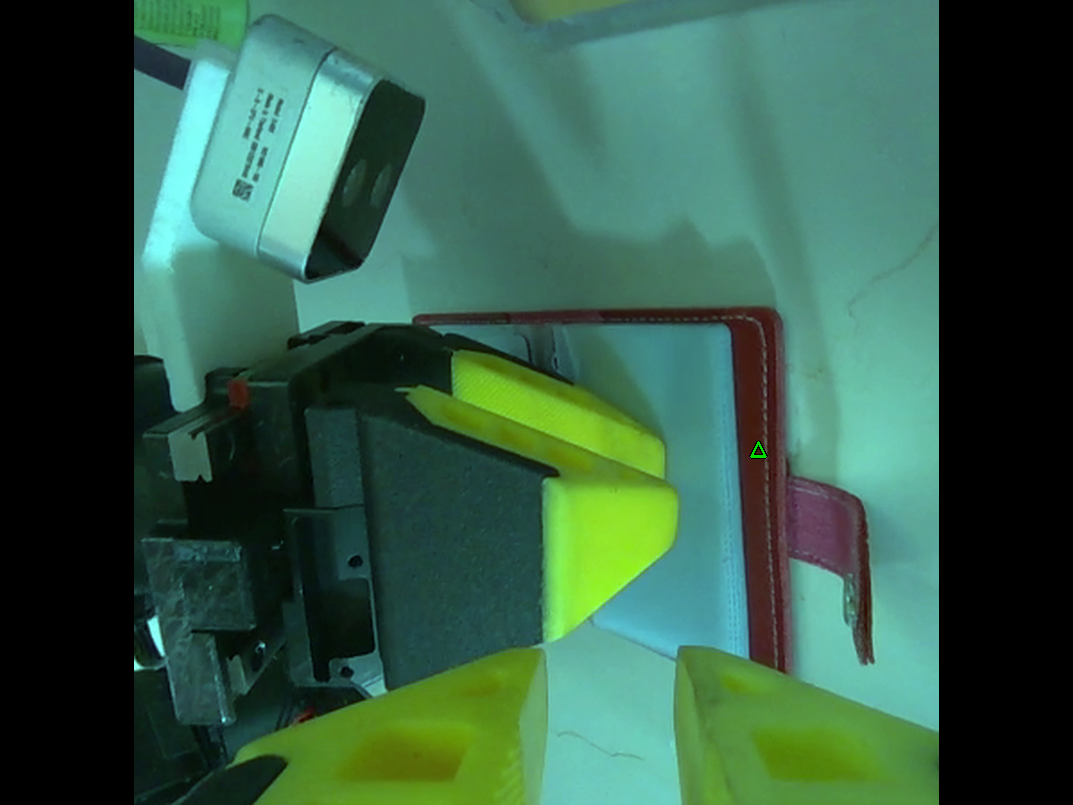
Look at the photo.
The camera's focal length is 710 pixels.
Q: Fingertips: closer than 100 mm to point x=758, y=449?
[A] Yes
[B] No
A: A
